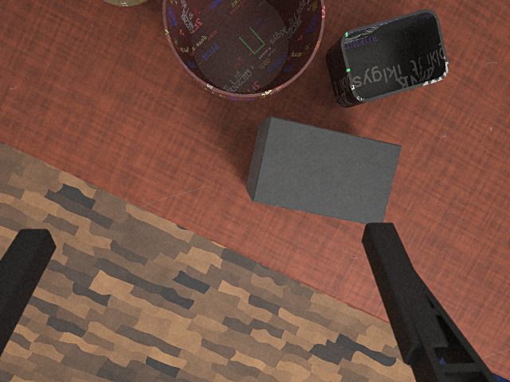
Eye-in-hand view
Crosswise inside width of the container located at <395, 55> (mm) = 45
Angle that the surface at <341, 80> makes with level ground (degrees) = 90
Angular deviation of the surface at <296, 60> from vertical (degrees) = 12
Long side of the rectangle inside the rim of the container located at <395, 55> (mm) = 66
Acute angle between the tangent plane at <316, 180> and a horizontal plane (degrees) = 0
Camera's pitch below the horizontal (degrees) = 82
